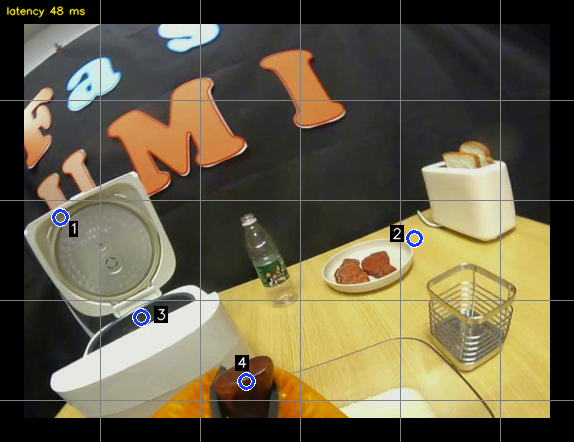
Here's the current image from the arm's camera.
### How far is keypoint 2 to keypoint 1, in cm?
76.1 centimetres.

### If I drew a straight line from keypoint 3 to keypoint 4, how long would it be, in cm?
39.9 centimetres.

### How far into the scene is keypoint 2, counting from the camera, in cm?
62.6 centimetres.

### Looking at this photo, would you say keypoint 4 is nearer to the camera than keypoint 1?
Yes.

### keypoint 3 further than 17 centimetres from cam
Yes.

